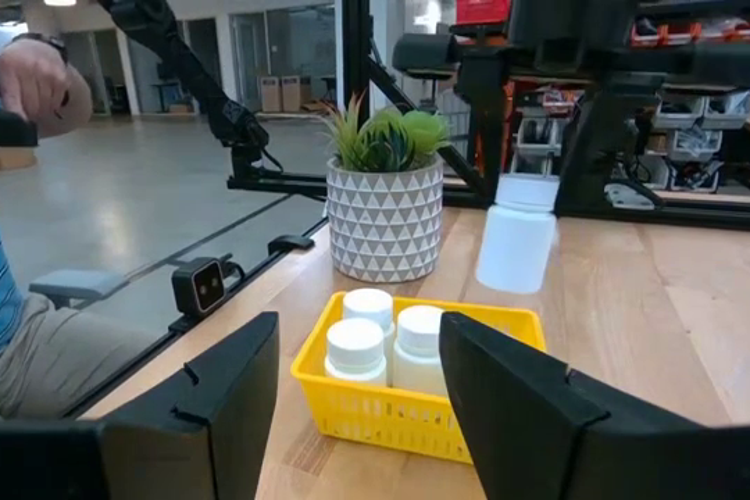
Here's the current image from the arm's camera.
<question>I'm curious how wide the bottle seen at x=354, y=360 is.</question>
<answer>3.4 cm</answer>
